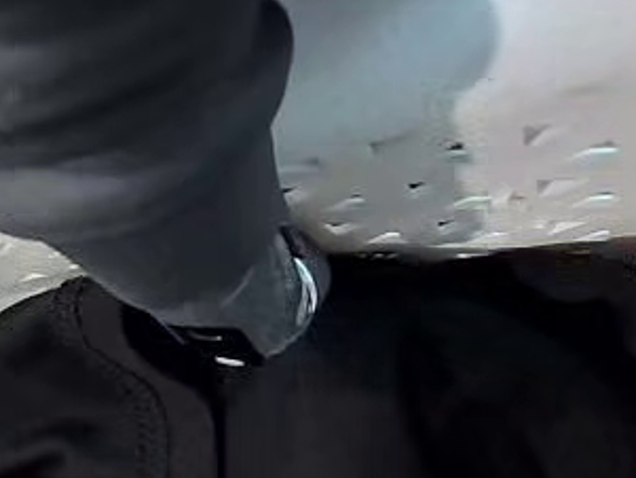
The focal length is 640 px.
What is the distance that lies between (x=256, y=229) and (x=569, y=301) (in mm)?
84

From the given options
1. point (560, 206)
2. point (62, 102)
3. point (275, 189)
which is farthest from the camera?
point (560, 206)

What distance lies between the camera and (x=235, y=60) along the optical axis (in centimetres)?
5.5

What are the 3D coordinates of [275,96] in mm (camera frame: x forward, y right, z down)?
(61, -4, -13)

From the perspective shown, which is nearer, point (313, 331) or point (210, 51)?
point (210, 51)

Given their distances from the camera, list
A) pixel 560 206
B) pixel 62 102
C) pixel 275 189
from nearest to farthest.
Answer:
pixel 62 102 < pixel 275 189 < pixel 560 206

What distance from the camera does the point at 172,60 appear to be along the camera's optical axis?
0.164 ft

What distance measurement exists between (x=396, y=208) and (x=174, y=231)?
0.046 metres

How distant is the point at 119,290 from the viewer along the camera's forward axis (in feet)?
0.250

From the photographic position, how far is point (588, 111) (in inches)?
2.94

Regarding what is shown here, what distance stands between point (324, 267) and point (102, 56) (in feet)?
0.252

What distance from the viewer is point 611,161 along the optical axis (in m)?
0.090

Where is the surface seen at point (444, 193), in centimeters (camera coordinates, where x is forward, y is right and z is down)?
(9.6, 1.8, -0.7)

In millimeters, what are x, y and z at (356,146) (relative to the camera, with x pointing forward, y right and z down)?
(79, 4, -11)

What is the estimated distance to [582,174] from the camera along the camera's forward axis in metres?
0.093

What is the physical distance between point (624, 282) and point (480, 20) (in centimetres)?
8.9

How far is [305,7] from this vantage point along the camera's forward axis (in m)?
0.062

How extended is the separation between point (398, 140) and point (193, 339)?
0.147 ft

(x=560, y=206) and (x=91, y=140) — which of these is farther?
(x=560, y=206)

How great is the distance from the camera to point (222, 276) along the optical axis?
7.8cm

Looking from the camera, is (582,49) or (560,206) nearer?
(582,49)

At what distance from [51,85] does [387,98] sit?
0.035 meters

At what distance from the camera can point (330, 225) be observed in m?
0.108
